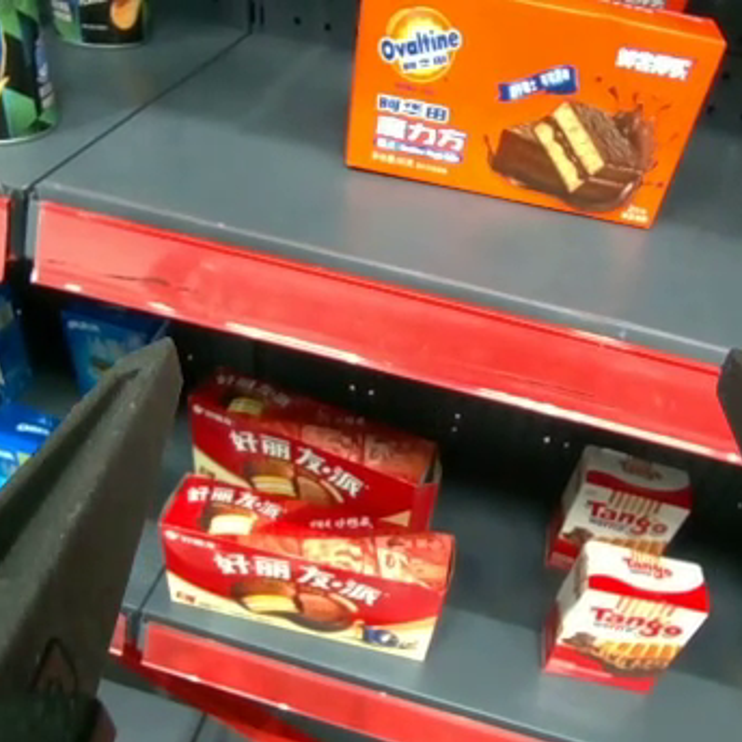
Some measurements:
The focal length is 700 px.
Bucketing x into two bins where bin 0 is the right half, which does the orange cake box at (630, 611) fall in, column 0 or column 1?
column 0
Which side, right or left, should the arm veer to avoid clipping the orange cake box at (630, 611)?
left
